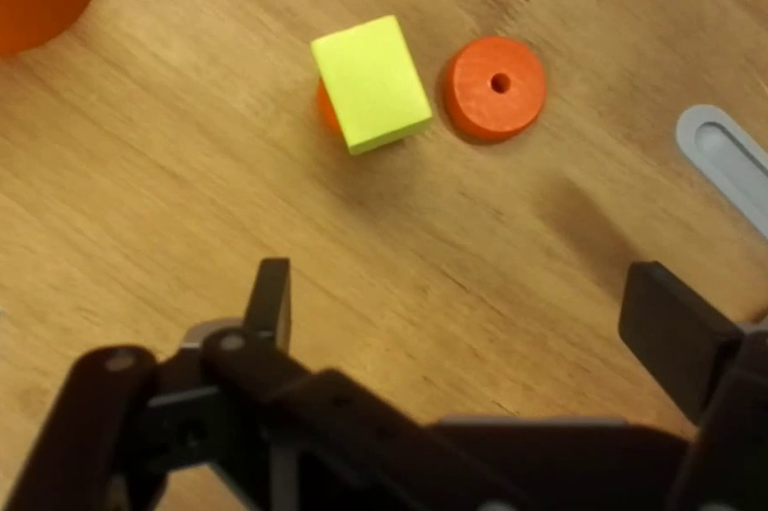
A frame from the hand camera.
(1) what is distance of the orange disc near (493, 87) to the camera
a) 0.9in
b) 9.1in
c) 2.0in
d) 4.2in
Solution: b)
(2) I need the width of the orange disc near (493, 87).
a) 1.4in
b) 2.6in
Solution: a)
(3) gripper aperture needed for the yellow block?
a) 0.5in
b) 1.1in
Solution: b)
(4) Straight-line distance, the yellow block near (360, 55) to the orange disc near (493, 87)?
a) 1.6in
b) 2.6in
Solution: b)
